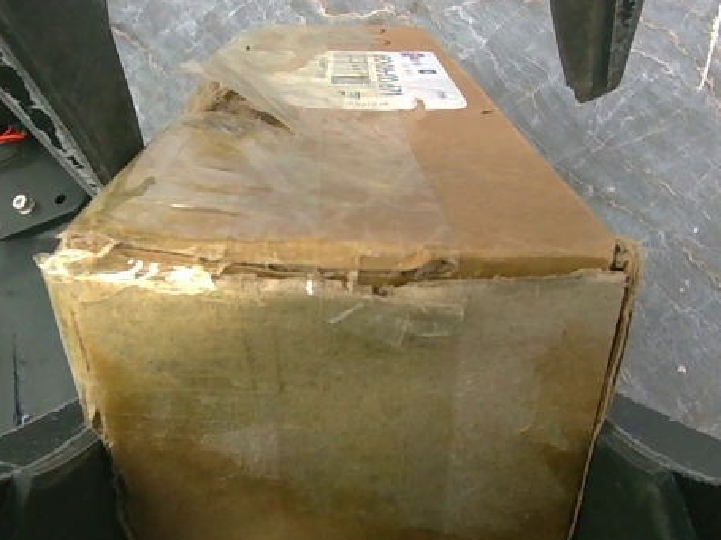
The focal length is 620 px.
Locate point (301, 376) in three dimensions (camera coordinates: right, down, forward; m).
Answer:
(-0.007, 0.013, 0.079)

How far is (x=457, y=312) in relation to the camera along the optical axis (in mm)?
75

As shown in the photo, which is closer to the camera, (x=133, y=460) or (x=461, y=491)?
(x=461, y=491)

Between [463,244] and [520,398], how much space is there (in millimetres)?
22

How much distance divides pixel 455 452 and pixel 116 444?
0.046m

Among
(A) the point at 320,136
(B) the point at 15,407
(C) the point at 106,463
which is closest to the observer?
(C) the point at 106,463

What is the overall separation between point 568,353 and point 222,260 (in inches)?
1.75

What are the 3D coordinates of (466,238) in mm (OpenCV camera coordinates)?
(13, -4, 78)

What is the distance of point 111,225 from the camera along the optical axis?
7.7 cm

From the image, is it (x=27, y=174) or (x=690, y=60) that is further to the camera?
(x=27, y=174)

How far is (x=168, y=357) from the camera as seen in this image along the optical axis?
78 millimetres

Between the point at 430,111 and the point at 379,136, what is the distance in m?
0.024

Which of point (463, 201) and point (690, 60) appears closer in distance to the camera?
point (463, 201)

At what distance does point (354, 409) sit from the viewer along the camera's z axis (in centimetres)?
8.1

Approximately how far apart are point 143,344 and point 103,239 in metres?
0.014

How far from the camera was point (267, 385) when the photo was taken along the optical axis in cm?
8.0

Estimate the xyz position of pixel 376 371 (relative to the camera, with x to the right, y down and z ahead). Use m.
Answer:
(0.002, 0.013, 0.079)

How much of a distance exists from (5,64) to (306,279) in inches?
1.93

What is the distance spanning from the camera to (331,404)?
0.266 ft

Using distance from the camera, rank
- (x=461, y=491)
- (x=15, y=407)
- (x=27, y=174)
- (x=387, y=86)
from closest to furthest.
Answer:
(x=461, y=491), (x=387, y=86), (x=15, y=407), (x=27, y=174)

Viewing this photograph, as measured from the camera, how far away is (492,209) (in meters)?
0.087

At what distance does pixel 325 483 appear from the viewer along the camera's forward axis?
87 millimetres

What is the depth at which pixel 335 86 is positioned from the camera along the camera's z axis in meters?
0.152
